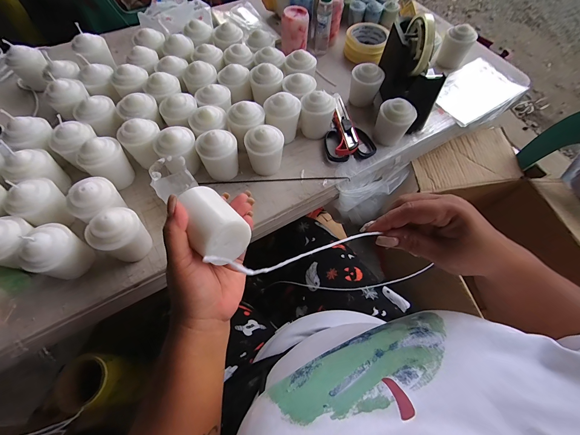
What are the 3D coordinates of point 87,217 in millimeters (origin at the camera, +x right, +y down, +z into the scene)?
(-251, 0, 346)

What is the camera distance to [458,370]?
0.214m

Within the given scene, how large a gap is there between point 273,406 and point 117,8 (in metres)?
1.505

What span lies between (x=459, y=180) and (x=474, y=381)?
1.610ft

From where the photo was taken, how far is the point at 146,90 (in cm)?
45.8

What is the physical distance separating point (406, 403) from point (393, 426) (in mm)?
20

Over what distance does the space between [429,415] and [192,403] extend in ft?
0.628

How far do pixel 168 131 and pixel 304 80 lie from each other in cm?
23.5

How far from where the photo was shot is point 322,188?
17.47 inches

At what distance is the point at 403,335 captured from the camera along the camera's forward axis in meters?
0.251

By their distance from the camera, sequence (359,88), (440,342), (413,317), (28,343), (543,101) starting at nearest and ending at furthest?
(440,342), (413,317), (28,343), (359,88), (543,101)

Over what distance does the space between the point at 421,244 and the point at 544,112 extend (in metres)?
2.132

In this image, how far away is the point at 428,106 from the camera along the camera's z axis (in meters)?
0.469

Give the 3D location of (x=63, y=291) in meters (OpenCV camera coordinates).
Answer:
(-0.285, 0.093, 0.351)

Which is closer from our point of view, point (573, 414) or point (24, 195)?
point (573, 414)

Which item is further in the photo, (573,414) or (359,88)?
(359,88)

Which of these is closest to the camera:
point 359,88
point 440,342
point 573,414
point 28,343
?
point 573,414

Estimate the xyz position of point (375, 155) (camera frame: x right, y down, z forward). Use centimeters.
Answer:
(14.6, -10.5, 47.5)

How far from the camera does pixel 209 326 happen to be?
0.256m

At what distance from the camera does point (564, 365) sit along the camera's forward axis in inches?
8.10

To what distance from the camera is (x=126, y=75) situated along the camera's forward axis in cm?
45.6

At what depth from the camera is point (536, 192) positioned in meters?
0.591
